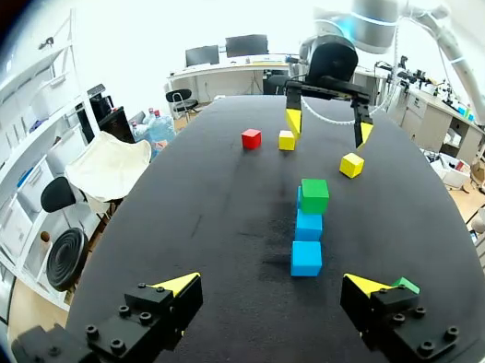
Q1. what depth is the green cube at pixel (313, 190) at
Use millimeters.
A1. 222 mm

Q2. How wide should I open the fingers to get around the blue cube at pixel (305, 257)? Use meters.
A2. 0.031 m

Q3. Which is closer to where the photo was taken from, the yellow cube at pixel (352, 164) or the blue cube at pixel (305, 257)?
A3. the blue cube

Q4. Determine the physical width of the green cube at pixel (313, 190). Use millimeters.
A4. 31 mm

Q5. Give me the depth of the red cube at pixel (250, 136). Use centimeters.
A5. 37.5 cm

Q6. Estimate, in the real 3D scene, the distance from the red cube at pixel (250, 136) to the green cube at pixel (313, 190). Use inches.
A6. 8.5 in

